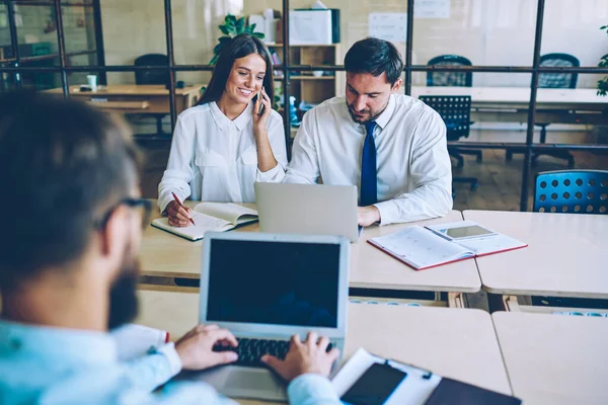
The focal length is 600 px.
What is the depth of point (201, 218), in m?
2.197
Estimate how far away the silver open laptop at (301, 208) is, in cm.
181.7
